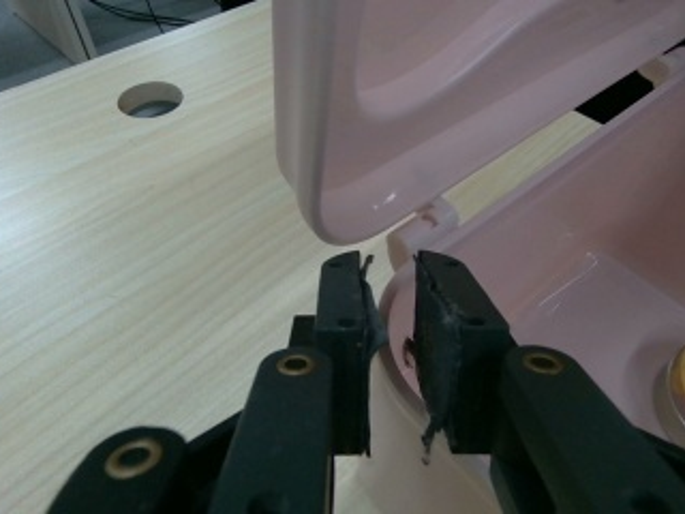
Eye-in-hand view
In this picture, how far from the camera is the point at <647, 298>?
26.3 centimeters
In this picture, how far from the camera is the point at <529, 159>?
34.7 centimeters
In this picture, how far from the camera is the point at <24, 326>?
24.4 centimeters
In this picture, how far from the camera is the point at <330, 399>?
6.4 centimeters
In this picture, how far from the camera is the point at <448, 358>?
7.7 centimeters
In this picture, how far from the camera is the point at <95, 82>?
38.2 centimeters
